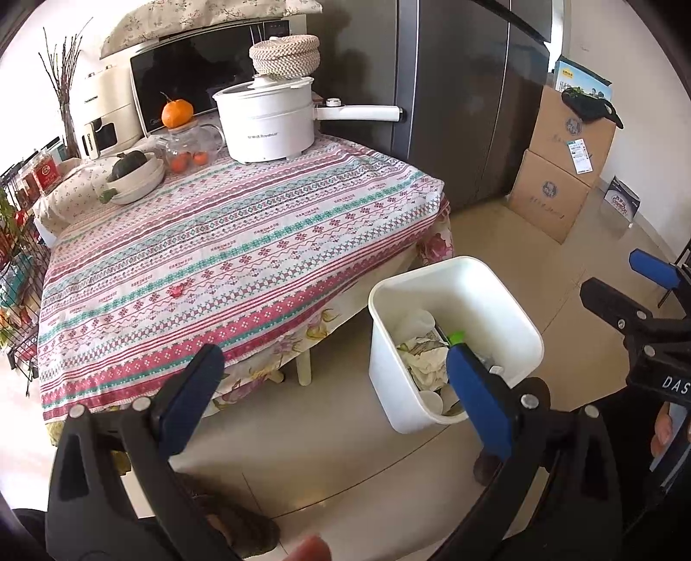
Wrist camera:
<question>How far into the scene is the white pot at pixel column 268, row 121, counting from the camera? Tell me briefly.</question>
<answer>18.4 inches from the camera.</answer>
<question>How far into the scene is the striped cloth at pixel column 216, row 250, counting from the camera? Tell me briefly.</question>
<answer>14.2 inches from the camera.</answer>
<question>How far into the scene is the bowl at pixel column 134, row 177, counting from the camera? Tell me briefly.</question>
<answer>17.8 inches from the camera.</answer>
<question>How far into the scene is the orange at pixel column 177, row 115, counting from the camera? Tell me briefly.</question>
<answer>17.9 inches from the camera.</answer>
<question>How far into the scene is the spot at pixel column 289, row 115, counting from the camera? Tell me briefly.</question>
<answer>18.8 inches from the camera.</answer>
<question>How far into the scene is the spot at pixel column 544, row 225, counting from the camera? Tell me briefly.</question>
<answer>34.0 inches from the camera.</answer>
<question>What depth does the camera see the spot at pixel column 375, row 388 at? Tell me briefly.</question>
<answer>Its depth is about 20.1 inches.</answer>
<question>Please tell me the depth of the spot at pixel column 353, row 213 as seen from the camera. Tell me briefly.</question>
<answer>Roughly 16.1 inches from the viewpoint.</answer>
